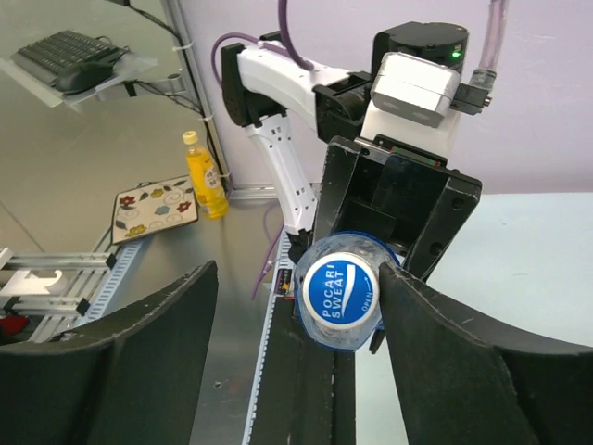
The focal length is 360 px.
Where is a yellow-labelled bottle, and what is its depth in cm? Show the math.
Position in the image: (213, 201)
Edges: (189, 132), (218, 217)
Size in the image = sqrt((218 - 189)^2 + (217 - 132)^2) = 90 px
Real size ≈ 21.7 cm
Depth = focal length * real size / size in the image = 360 * 21.7 / 90 = 86.8 cm
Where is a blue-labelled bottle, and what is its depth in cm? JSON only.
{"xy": [336, 273], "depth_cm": 14.3}
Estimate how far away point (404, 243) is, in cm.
26.6
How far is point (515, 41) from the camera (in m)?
0.678
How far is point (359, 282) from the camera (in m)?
0.141
